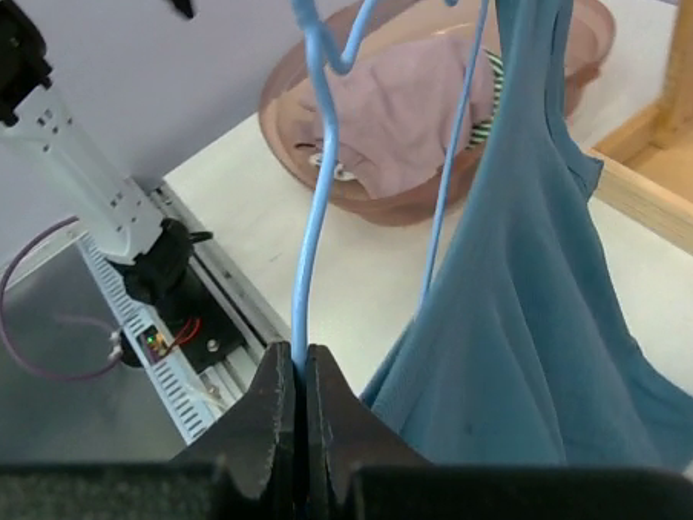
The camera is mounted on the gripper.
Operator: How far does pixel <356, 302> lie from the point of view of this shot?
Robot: Close to 69.3 centimetres.
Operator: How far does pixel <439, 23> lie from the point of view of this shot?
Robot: Close to 90.2 centimetres.
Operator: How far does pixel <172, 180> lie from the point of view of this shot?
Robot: Close to 91.9 centimetres.
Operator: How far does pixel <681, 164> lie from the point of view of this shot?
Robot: Close to 69.4 centimetres.
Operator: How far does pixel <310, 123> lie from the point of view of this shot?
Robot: Close to 80.9 centimetres.
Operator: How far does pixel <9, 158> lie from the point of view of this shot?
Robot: Close to 81.2 centimetres.
